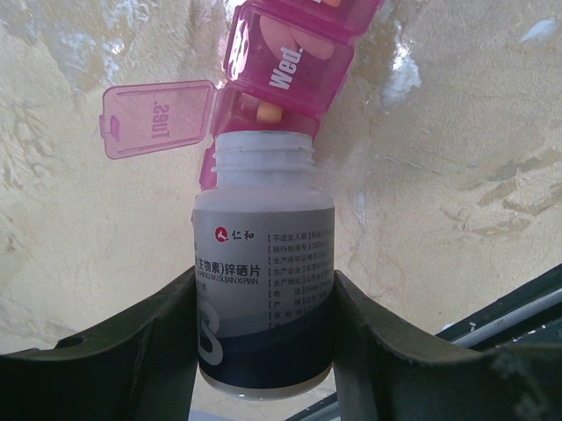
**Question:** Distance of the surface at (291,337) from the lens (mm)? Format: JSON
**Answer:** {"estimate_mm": 107}

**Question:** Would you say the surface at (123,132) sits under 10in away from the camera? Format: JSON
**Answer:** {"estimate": true}

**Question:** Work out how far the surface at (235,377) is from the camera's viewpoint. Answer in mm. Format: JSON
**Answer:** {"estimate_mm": 109}

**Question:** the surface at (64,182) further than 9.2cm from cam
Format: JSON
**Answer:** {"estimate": true}

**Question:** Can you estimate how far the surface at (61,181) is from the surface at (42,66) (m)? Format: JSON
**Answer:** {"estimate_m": 0.07}

